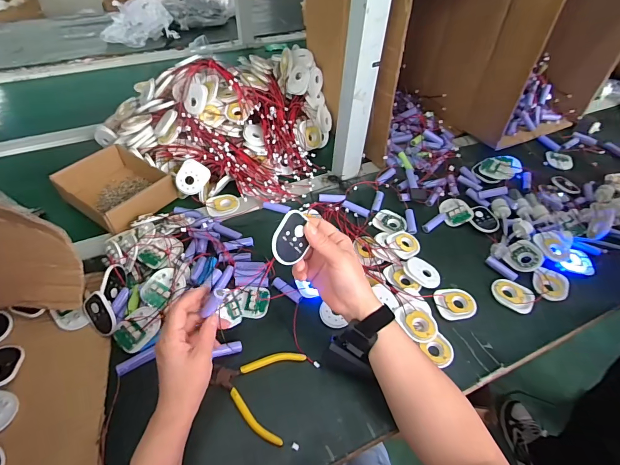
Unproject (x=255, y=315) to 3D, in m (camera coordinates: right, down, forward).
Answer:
(-0.077, 0.117, 0.493)

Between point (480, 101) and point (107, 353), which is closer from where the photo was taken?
point (107, 353)

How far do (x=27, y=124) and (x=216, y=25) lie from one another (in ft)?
2.084

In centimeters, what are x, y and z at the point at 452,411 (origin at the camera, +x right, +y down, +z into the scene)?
(15.2, 19.1, 37.3)

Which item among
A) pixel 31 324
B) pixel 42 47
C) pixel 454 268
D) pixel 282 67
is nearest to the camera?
pixel 31 324

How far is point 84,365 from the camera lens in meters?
0.435

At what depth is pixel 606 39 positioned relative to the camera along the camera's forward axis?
2.356 ft

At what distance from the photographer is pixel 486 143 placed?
747mm

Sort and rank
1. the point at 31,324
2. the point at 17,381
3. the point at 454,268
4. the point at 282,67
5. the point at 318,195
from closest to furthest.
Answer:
the point at 17,381 → the point at 31,324 → the point at 454,268 → the point at 318,195 → the point at 282,67

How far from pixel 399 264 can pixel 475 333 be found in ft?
0.470

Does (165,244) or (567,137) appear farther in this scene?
(567,137)

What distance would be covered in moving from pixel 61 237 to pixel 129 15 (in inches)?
37.32

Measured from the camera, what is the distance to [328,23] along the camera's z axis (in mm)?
649

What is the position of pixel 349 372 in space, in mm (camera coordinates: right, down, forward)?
(50, 177, 440)

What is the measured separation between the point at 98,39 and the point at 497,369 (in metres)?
1.322

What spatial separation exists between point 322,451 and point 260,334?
0.518 feet

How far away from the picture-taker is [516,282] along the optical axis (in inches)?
21.09

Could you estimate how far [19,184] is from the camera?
61.4cm

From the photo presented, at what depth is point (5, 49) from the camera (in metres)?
1.003

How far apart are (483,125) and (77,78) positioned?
1.048m

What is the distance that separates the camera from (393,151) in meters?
0.724

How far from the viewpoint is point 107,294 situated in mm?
469
